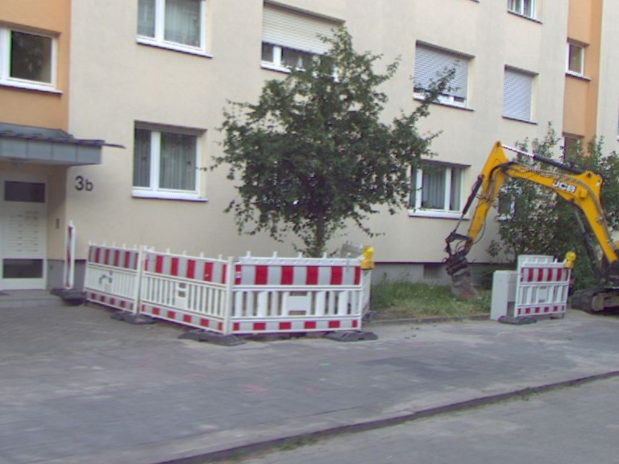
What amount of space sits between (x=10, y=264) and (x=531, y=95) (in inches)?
613

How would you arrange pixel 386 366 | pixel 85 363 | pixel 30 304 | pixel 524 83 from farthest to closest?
pixel 524 83
pixel 30 304
pixel 386 366
pixel 85 363

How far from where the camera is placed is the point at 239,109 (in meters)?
16.3

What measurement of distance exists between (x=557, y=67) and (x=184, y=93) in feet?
44.0

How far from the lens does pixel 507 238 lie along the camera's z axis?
2286 cm

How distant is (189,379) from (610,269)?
1231 centimetres

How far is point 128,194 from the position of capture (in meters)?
14.5

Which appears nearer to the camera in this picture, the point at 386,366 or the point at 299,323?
the point at 386,366

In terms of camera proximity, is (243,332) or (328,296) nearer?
(243,332)

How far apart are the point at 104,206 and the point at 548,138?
1206 cm

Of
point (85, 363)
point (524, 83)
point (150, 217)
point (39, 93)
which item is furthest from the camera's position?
point (524, 83)

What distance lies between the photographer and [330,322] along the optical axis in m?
11.2

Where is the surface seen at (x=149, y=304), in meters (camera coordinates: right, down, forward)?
(-2.38, 1.02, 11.60)

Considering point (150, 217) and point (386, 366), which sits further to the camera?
point (150, 217)

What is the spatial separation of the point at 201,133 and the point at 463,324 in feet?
20.1

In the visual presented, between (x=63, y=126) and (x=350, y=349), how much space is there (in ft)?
22.2

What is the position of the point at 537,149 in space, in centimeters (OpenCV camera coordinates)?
(550, -193, 2084)

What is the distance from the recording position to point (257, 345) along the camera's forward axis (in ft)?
33.0

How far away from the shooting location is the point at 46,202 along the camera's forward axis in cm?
1407

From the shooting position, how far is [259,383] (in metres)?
7.70

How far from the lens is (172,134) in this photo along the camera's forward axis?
15847mm

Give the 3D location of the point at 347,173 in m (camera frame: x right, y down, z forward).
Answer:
(0.58, -0.91, 13.45)

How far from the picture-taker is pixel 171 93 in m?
15.1
